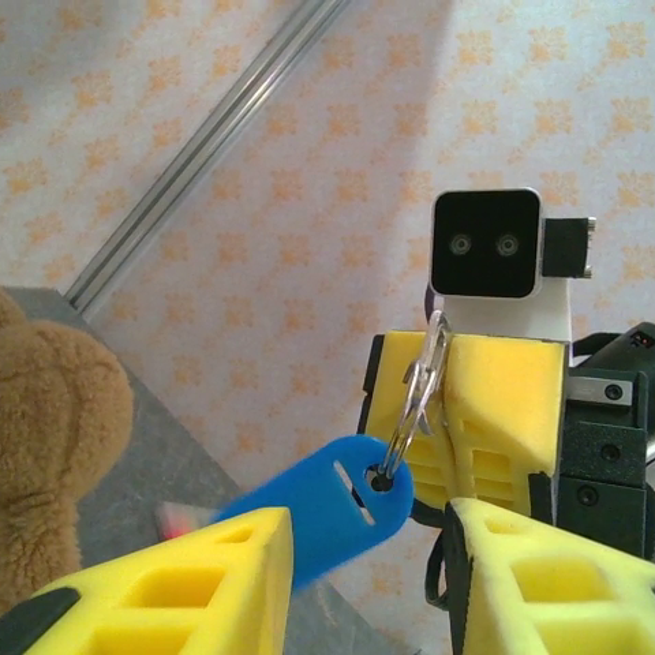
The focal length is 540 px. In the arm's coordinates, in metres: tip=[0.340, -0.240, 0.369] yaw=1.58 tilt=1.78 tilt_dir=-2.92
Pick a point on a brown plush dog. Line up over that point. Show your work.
Brown plush dog: pixel (34, 412)
Where the gripper would land: (340, 559)
Gap right in the picture ≈ -0.111 m
Gap up in the picture ≈ 0.195 m
Picture right, in the arm's axes = (cos(yaw), sin(yaw)) = (cos(1.58), sin(1.58)) = (-0.009, 1.000)
Picture up, in the arm's axes = (-sin(yaw), cos(yaw)) = (-1.000, -0.009)
Move = gap right × picture right + gap up × picture up = -0.111 × (-0.009, 1.000) + 0.195 × (-1.000, -0.009) = (-0.194, -0.113) m
Goal = tip + move = (0.340, -0.240) + (-0.194, -0.113) = (0.146, -0.353) m
Length of the move = √((-0.194)² + (-0.113)²) = 0.225 m
Lined up before the move (within 0.02 m)? 0.225 ≥ 0.02, so no
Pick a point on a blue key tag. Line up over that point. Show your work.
Blue key tag: pixel (337, 526)
Where the gripper would land: (340, 559)
Gap right in the picture ≈ -0.003 m
Gap up in the picture ≈ 0.003 m
Picture right, in the arm's axes = (cos(yaw), sin(yaw)) = (cos(1.58), sin(1.58)) = (-0.009, 1.000)
Picture up, in the arm's axes = (-sin(yaw), cos(yaw)) = (-1.000, -0.009)
Move = gap right × picture right + gap up × picture up = -0.003 × (-0.009, 1.000) + 0.003 × (-1.000, -0.009) = (-0.003, -0.003) m
Goal = tip + move = (0.340, -0.240) + (-0.003, -0.003) = (0.337, -0.243) m
Length of the move = √((-0.003)² + (-0.003)²) = 0.004 m
Lined up before the move (within 0.02 m)? 0.004 < 0.02, so yes
